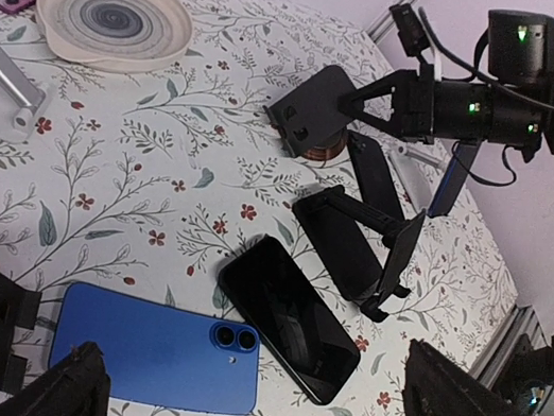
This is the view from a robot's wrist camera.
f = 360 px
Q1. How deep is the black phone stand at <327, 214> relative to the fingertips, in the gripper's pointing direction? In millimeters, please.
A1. 261 mm

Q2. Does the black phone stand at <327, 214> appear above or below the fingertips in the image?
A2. Above

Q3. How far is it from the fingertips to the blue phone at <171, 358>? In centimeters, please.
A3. 15.4 cm

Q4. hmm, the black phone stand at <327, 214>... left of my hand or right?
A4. Right

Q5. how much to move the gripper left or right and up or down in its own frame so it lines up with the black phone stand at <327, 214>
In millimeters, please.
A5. 75 mm right; 103 mm down

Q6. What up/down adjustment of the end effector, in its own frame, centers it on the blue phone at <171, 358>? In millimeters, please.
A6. 114 mm down

